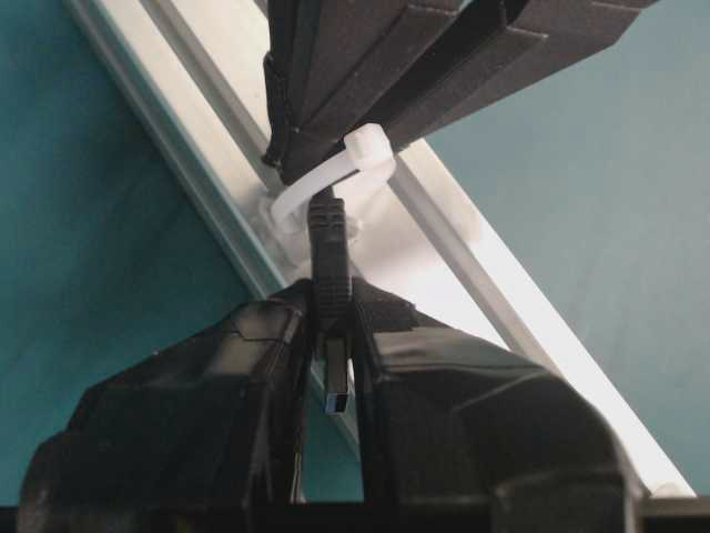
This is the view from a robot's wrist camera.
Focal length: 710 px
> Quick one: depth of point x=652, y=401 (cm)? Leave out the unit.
19.8
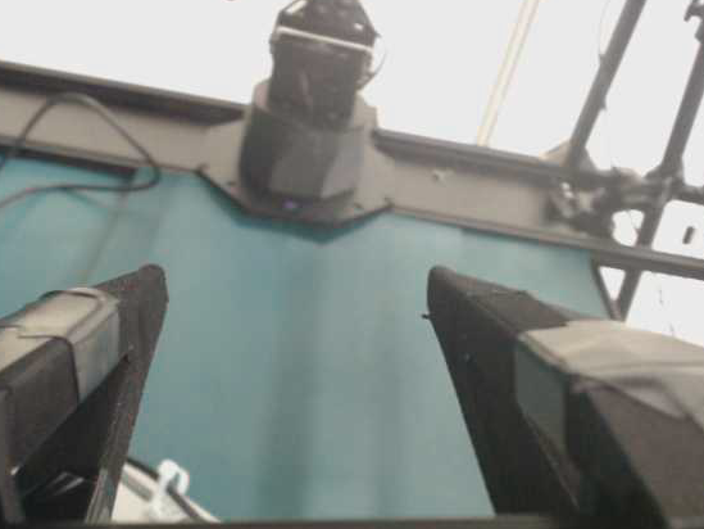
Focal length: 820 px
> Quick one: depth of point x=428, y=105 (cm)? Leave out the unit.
145.8
